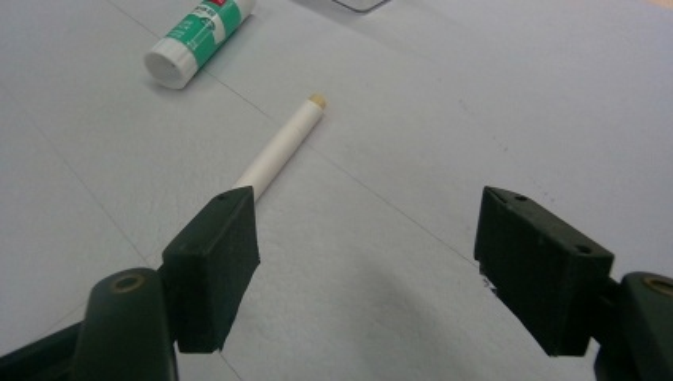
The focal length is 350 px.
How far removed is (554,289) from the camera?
67 mm

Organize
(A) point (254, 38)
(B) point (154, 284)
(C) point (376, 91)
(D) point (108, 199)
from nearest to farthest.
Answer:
(B) point (154, 284)
(D) point (108, 199)
(C) point (376, 91)
(A) point (254, 38)

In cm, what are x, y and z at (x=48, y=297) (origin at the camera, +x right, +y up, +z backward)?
(-11.2, -4.2, -13.4)

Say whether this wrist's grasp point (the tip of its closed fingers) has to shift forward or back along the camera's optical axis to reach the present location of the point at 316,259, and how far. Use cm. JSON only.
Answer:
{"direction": "forward", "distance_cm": 3.4}

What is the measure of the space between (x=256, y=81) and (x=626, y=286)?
199 mm

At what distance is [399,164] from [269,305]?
0.093 meters

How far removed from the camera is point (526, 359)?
0.127m

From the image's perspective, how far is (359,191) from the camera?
166 mm

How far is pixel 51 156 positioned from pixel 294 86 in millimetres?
133

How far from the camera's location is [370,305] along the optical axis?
0.136m

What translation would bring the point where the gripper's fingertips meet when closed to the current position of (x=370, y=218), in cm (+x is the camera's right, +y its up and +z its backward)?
(0.7, -0.6, -4.6)

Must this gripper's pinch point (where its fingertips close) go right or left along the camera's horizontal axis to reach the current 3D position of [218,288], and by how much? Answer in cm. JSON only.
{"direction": "left", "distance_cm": 3.2}

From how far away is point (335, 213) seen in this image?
0.159 m

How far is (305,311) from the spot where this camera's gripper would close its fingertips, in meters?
0.050

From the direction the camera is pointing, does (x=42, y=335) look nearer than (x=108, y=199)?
Yes

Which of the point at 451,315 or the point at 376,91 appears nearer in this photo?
the point at 451,315

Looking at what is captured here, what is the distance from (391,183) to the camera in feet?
0.557

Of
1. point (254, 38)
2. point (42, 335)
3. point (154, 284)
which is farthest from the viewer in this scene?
point (254, 38)

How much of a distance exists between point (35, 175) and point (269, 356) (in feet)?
0.481

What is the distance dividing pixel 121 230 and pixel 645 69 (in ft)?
1.071

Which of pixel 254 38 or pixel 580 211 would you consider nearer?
pixel 580 211

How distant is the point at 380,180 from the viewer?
17.0 cm

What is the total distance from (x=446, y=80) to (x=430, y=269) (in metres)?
0.129

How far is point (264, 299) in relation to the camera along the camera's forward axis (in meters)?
0.136

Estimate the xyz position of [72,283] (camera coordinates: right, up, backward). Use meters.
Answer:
(-0.106, -0.037, -0.137)

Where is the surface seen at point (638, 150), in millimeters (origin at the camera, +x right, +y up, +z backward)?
(166, 22, -188)

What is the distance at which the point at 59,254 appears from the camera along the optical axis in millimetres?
144
